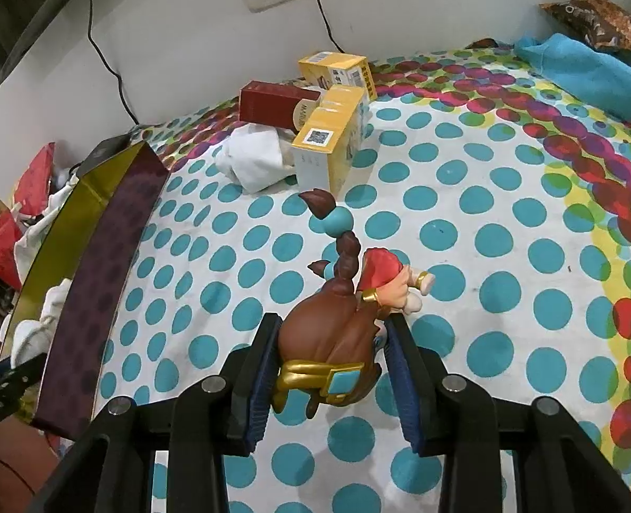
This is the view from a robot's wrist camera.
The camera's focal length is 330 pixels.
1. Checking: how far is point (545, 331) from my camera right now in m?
about 0.136 m
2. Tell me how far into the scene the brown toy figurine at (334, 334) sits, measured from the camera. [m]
about 0.098 m
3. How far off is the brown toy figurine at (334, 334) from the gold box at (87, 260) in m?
about 0.256 m
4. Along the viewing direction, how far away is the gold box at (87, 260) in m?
about 0.241 m
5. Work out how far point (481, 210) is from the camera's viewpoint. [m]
about 0.192 m
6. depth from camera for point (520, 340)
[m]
about 0.140 m
